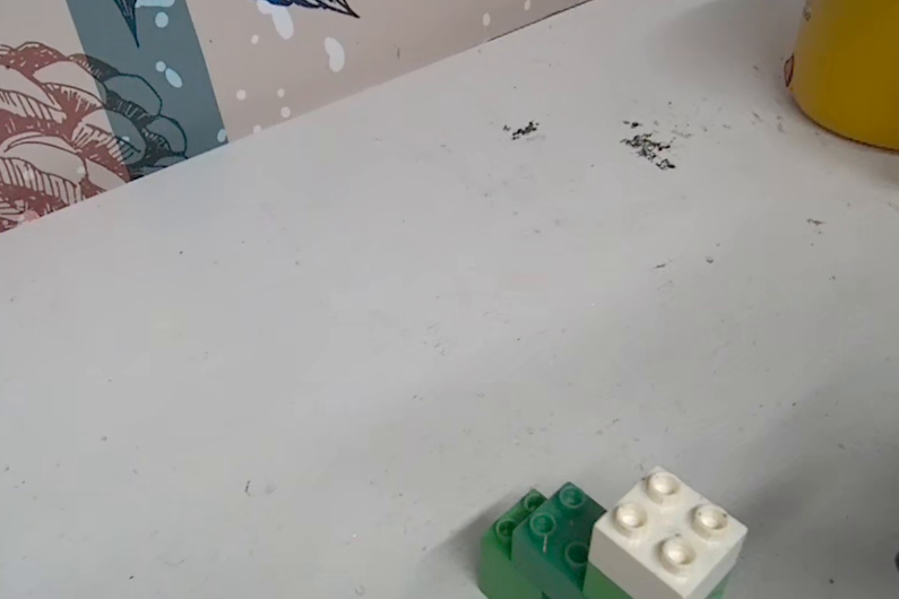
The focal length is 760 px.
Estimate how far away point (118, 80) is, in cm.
58.5
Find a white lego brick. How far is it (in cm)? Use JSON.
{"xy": [665, 545], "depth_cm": 22.1}
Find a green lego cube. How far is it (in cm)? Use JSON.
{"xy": [507, 587], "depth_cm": 30.5}
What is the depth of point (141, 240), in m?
0.535
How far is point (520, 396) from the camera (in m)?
0.399
